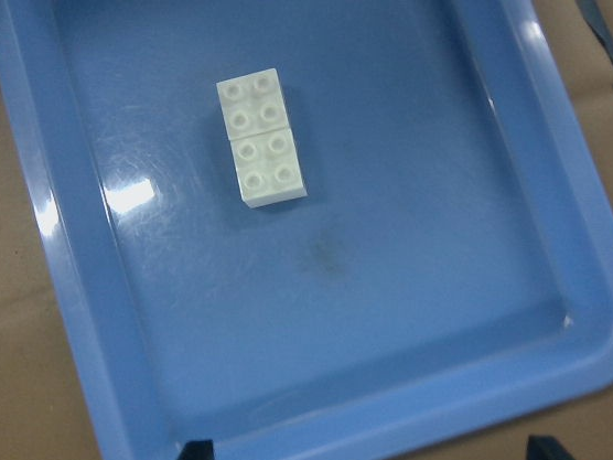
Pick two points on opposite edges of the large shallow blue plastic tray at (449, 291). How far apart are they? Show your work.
Physical size ≈ 26.0 cm
Opposite edges: (51, 269), (575, 123)
Size in the image = √((575 - 51)² + (269 - 123)²) = 544 px
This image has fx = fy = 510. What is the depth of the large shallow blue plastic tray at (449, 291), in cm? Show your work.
Depth = focal length · physical size / size in the image = 510 · 26.0 / 544 = 24.4 cm
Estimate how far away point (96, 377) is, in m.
0.243
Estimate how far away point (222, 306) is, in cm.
27.3
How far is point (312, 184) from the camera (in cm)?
27.7
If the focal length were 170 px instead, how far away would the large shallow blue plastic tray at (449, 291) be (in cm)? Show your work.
Depth = focal length · physical size / size in the image = 170 · 26.0 / 544 = 8.1 cm
